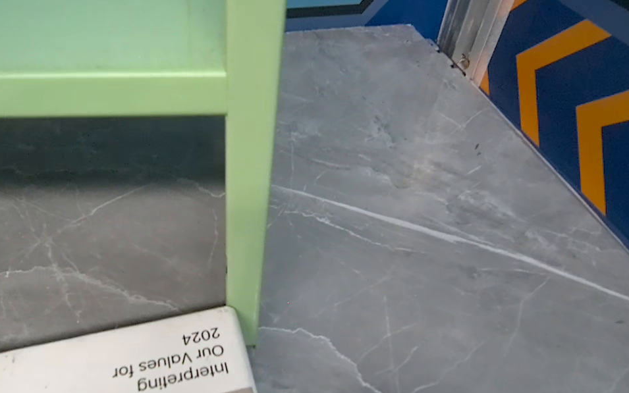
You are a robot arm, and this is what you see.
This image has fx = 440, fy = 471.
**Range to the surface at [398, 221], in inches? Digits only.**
10.5

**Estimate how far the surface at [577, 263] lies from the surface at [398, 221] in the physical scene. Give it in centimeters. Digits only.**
9.4

